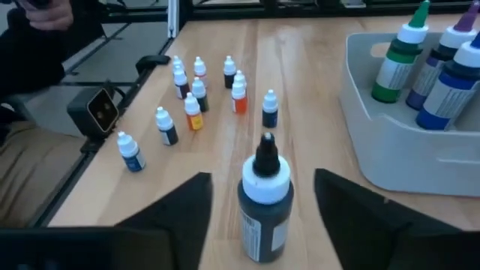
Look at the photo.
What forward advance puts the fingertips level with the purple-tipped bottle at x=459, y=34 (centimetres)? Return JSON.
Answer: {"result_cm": 17.5}
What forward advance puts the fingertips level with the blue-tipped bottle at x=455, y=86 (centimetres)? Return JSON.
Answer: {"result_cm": 14.9}
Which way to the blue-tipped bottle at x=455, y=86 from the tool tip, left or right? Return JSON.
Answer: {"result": "right"}
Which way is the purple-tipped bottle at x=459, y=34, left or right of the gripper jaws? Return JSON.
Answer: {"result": "right"}
